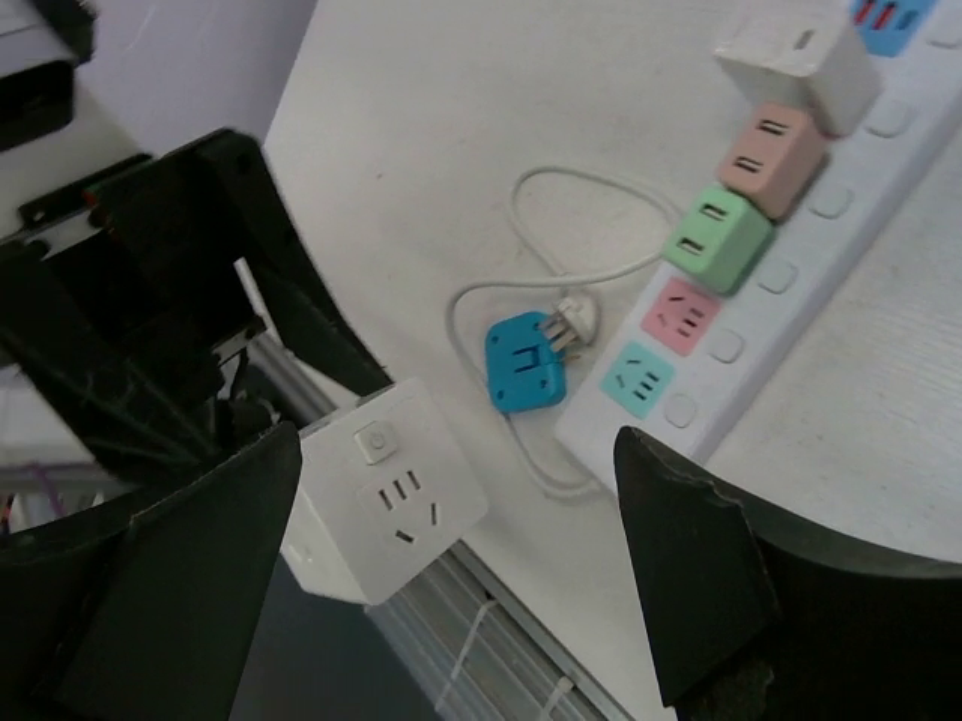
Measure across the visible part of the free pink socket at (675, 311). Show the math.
Real span ≈ 3.3 cm
Endpoints: (656, 298), (705, 331)
Span in the image = √((705 − 656)² + (331 − 298)²) = 59 px
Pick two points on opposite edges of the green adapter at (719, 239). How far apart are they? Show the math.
Real span ≈ 4.0 cm
Endpoints: (693, 277), (747, 201)
Span in the image = √((747 − 693)² + (277 − 201)²) = 93 px
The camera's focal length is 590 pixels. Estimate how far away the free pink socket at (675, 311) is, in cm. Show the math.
Distance = focal length × real span / span in the image = 590 × 3.3 / 59 = 33.0 cm
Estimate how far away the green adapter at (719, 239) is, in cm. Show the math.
Distance = focal length × real span / span in the image = 590 × 4.0 / 93 = 25.4 cm
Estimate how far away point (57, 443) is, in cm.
44.5
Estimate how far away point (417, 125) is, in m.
0.54
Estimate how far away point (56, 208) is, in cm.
20.2
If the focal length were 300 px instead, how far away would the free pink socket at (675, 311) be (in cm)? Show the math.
Distance = focal length × real span / span in the image = 300 × 3.3 / 59 = 16.8 cm
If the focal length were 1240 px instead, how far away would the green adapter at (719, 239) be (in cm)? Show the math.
Distance = focal length × real span / span in the image = 1240 × 4.0 / 93 = 53.3 cm
